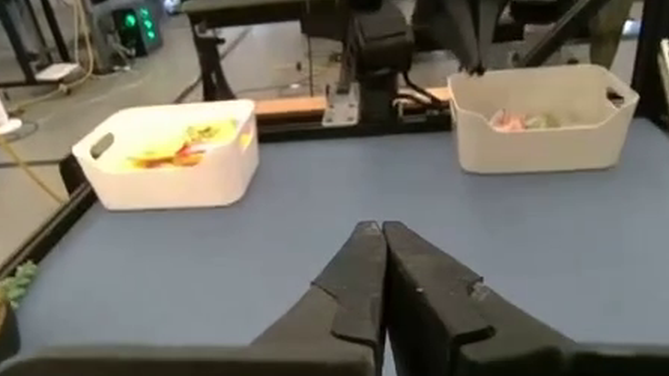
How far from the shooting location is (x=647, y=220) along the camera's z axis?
1.497 feet

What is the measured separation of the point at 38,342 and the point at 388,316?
0.424m

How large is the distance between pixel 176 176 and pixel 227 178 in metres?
0.056

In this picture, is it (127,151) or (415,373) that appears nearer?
(415,373)

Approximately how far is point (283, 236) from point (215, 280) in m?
0.083

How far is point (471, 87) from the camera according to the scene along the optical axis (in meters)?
0.627

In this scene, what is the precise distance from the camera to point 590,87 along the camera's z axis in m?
0.606

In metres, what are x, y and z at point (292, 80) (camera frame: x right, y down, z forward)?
(-0.289, -0.743, 3.339)

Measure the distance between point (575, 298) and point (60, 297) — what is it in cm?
45.2

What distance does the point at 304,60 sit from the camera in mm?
3688

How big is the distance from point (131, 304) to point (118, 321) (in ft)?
0.067

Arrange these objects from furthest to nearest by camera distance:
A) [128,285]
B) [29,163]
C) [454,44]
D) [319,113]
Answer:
[29,163]
[319,113]
[128,285]
[454,44]

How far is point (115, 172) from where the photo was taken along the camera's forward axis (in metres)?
0.551

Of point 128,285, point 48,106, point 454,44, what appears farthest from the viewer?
point 48,106

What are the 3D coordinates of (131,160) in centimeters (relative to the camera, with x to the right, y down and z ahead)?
(-24.8, -3.4, 59.5)

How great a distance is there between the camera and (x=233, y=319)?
1.344 feet

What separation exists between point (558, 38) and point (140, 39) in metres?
4.546

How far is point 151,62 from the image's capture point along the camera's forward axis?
4.383 m

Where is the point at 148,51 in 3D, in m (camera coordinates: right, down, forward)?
(-1.789, -1.309, 4.633)

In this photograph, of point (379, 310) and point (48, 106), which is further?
point (48, 106)

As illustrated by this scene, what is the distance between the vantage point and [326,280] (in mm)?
76

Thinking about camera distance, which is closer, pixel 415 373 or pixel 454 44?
pixel 415 373

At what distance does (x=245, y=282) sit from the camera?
45.0 cm
